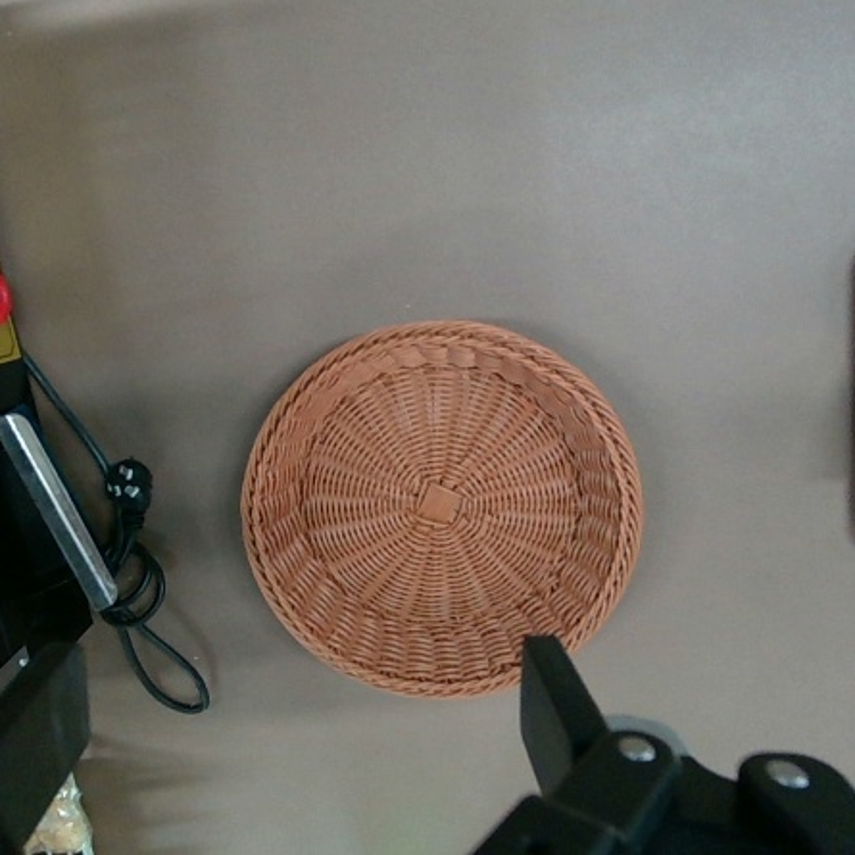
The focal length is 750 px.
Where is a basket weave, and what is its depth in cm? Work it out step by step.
Position in the image: (444, 500)
Opposite edges: (243, 509), (640, 509)
Apparent span = 640 - 243 = 397 px
Physical span: about 28.9 cm
Depth = focal length * physical span / apparent span = 750 * 28.9 / 397 = 54.6 cm
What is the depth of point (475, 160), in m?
0.542
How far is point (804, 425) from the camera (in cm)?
57.7
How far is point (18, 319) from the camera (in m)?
0.580
